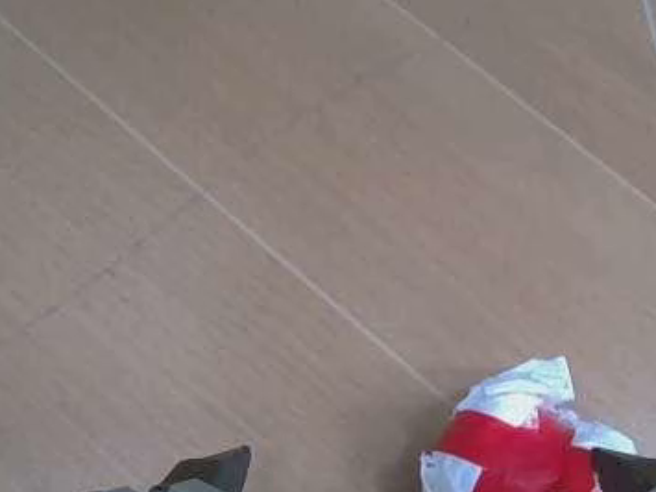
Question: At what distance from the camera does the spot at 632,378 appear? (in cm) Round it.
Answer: 30 cm.

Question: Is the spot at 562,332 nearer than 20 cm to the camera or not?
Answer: No.

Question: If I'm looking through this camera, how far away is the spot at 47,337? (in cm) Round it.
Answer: 29 cm.

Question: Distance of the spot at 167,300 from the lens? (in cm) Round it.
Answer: 30 cm.

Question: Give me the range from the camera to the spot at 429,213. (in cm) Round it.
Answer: 32 cm.

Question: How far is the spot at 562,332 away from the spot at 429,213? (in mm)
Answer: 78 mm.

